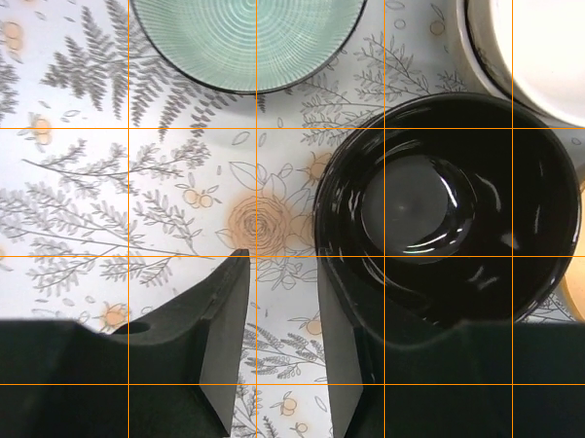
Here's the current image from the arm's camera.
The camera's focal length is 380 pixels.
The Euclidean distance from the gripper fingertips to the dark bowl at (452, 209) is 106 mm.
